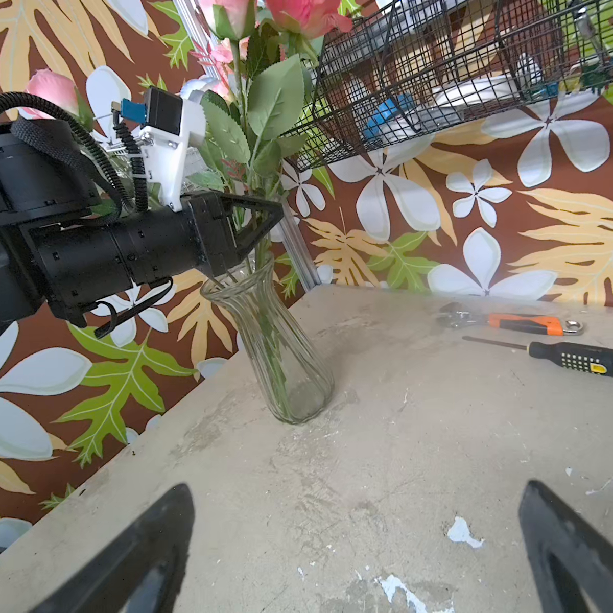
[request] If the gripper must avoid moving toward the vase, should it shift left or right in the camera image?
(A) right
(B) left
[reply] (A)
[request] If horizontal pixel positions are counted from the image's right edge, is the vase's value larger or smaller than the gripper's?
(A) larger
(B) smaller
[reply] (A)
